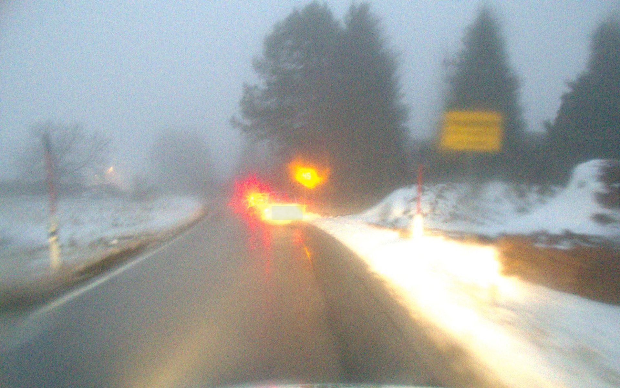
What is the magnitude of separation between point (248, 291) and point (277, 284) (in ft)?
2.37

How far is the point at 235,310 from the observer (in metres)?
6.72

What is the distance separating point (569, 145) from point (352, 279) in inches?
1048

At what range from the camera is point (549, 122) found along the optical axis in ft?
99.5

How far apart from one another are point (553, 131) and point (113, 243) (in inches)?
1027

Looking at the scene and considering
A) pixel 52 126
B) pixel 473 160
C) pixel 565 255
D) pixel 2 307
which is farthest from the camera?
pixel 473 160

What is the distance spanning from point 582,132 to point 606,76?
4156 mm

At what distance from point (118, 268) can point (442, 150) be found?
6695mm

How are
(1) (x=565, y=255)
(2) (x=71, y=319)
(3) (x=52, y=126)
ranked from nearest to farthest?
(2) (x=71, y=319) < (1) (x=565, y=255) < (3) (x=52, y=126)

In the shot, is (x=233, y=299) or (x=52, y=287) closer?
(x=233, y=299)

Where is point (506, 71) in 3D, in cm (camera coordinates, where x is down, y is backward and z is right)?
(-602, -2761, 1014)

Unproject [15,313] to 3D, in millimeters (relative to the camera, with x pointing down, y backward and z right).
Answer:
(1511, -6774, -3891)

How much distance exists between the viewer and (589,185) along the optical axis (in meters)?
12.5

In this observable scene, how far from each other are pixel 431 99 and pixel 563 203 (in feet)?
22.6

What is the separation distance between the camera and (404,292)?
7829mm

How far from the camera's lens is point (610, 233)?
1100 cm

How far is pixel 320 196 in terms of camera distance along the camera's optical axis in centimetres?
3016

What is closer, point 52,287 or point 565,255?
point 565,255

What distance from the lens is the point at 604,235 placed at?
10.6 metres

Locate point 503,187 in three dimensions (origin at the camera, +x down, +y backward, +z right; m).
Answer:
(-0.15, -23.21, 8.37)

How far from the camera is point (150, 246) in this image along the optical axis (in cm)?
1420

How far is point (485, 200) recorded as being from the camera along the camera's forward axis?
2198 cm

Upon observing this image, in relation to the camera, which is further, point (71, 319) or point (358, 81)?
point (358, 81)
